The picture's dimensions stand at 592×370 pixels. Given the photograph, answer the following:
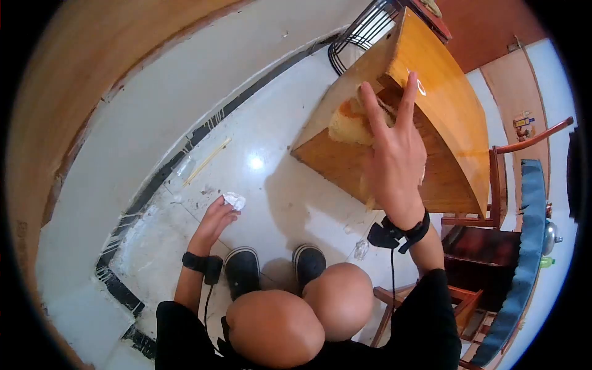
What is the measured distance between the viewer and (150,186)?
0.493 meters

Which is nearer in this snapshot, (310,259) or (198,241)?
(198,241)

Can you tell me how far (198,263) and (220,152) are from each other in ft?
1.164

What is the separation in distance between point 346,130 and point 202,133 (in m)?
0.462

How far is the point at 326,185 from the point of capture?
2.268 ft

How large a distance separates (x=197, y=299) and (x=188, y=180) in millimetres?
359

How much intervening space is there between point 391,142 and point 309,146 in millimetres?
321

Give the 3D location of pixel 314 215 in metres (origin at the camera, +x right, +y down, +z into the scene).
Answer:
(0.072, 0.139, 0.658)

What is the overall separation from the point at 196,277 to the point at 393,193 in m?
0.423

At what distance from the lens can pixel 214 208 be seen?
1.337 feet

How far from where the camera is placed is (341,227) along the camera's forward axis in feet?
2.260

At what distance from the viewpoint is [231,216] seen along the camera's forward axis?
0.444m

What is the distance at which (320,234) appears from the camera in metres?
0.654

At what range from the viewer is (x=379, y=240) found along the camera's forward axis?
0.262 m

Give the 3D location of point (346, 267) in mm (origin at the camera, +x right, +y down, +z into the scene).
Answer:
(84, 145, 268)

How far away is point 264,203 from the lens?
23.82 inches

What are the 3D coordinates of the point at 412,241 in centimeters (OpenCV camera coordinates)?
(17.5, 9.8, 22.9)

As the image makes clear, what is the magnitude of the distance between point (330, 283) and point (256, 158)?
46.2 centimetres

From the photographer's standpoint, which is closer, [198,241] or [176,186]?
[198,241]

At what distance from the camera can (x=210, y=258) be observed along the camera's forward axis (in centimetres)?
36.8
